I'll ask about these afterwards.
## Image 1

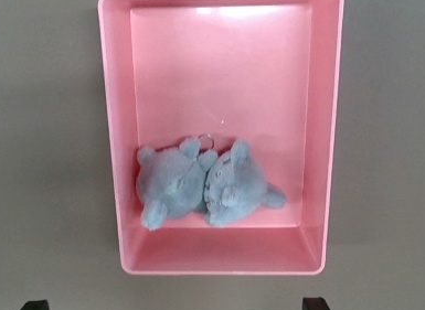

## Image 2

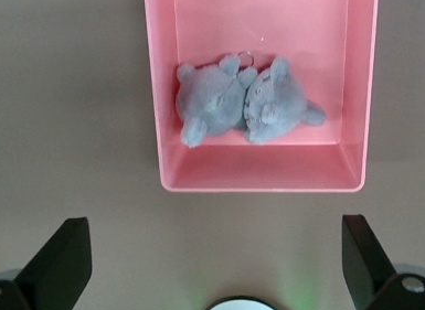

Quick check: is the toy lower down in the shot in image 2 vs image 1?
no
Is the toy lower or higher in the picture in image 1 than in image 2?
lower
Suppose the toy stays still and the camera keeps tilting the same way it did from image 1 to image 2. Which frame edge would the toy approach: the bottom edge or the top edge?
the top edge
